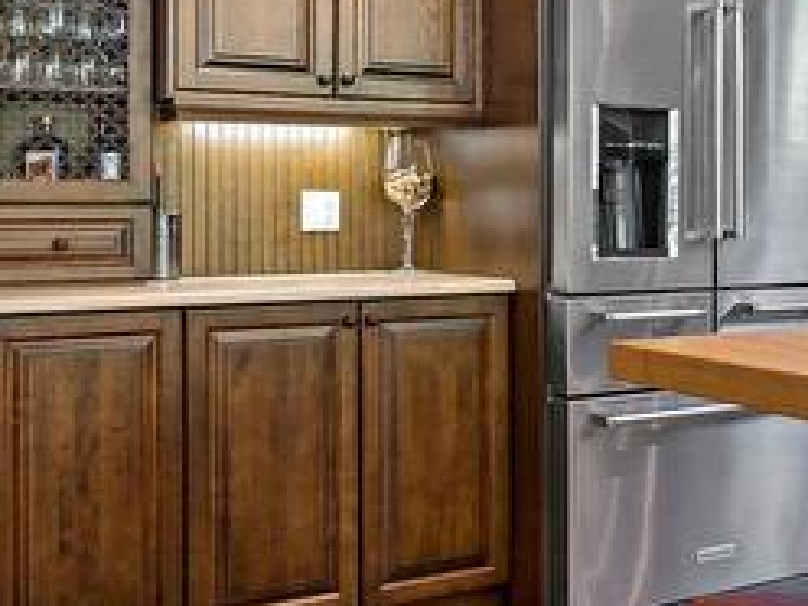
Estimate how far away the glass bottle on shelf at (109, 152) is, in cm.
298.8
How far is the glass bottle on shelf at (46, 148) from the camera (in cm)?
291.5
